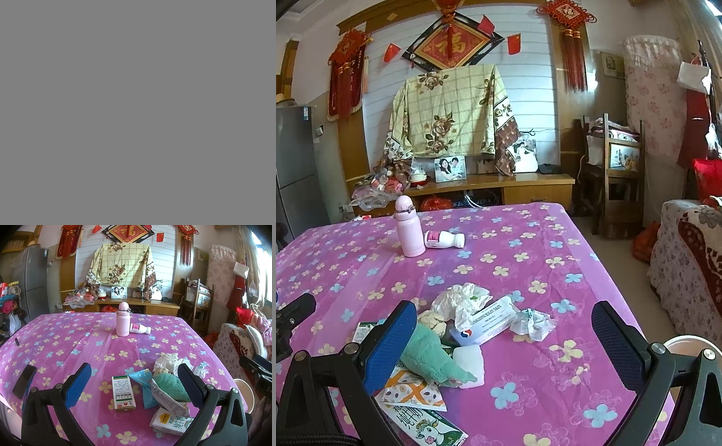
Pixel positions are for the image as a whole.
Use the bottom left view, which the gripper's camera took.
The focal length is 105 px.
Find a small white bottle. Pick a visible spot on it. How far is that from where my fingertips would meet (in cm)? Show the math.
Where the fingertips would meet: at (134, 363), depth ≈ 13.1 cm
Small white bottle: at (140, 329), depth ≈ 54.1 cm
Ahead = object depth - fingertip depth = 54.1 - 13.1 = 41.0 cm
Right of the fingertips ≈ 3.1 cm
Down from the fingertips ≈ -7.2 cm
Straight-line distance = √(ahead² + right² + down²) = √(41.0² + 3.1² + (-7.2)²) = 41.7 cm
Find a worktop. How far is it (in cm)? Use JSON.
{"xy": [71, 330], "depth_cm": 54.3}
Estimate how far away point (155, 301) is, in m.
1.60
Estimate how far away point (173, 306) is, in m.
1.48
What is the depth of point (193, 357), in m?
0.41
